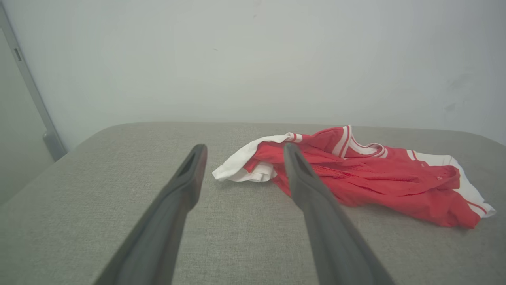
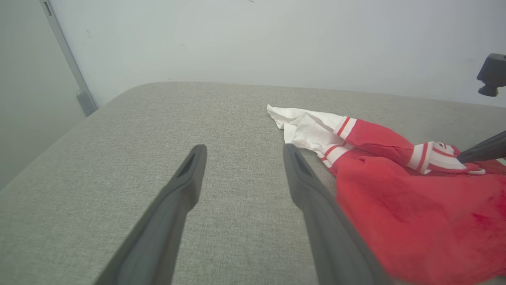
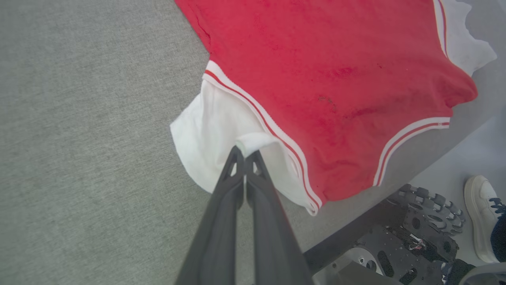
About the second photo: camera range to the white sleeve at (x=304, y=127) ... 10 inches.
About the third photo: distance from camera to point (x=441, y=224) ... 16 inches.
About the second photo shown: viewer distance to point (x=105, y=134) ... 11 inches.
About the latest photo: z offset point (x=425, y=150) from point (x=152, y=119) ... 3 inches.
